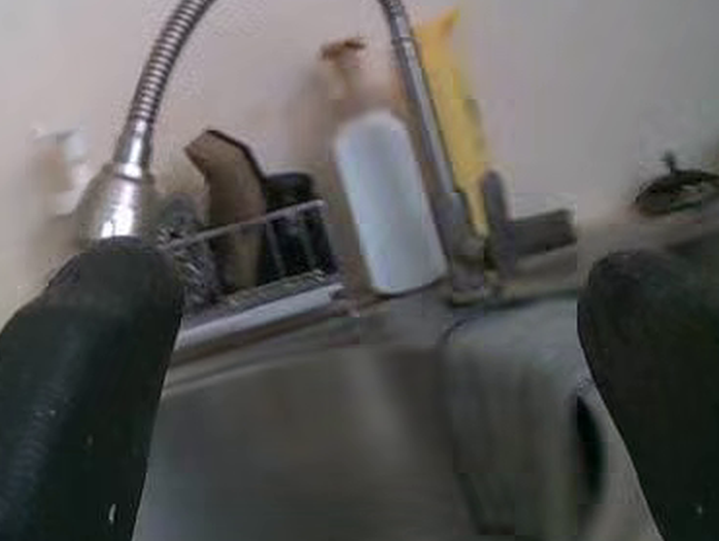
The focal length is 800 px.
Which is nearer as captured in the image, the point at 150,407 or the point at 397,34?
the point at 150,407

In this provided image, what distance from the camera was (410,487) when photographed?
517mm

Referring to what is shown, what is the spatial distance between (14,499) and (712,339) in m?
0.061

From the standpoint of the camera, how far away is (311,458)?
54.4 cm

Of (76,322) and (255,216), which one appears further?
(255,216)

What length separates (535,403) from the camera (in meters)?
0.391

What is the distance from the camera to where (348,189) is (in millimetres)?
582

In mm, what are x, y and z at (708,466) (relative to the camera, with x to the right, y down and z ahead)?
(33, 19, 79)

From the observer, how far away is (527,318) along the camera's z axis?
0.468 meters

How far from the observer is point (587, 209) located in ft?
2.175

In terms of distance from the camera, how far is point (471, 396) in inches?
17.76

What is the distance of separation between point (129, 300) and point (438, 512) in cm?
45.7

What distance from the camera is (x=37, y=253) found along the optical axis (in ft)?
1.977

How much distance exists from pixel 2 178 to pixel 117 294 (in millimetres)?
573

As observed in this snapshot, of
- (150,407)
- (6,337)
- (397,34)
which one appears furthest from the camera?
(397,34)

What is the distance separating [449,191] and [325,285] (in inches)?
4.57

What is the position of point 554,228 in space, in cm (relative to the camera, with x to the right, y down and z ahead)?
(15.2, -3.3, 62.6)

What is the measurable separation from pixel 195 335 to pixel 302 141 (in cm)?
17.4

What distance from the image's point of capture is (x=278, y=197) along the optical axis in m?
0.582

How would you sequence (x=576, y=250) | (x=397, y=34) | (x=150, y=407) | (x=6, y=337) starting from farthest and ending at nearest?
(x=576, y=250), (x=397, y=34), (x=150, y=407), (x=6, y=337)

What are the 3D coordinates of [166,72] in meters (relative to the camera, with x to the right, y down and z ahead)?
(-0.098, -0.100, 0.392)

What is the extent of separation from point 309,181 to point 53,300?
535mm

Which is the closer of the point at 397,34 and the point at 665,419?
the point at 665,419
